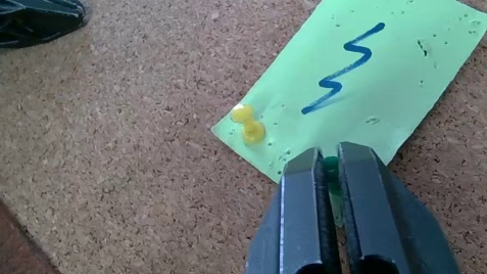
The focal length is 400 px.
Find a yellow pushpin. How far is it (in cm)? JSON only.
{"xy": [253, 131], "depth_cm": 13.1}
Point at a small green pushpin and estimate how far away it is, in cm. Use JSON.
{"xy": [331, 162], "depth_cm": 10.3}
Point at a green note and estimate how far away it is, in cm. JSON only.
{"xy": [381, 48], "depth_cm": 13.9}
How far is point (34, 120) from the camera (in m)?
0.15
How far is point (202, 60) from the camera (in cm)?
14.9
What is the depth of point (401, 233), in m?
0.07
